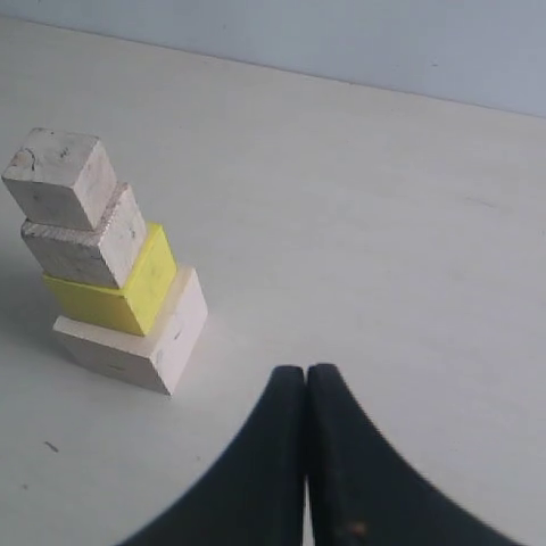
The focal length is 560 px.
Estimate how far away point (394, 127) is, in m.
0.642
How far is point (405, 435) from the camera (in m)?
0.445
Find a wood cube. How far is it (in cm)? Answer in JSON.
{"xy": [58, 176], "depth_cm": 29.8}
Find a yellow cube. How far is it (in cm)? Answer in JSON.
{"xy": [130, 307], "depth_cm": 37.2}
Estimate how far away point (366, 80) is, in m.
0.678
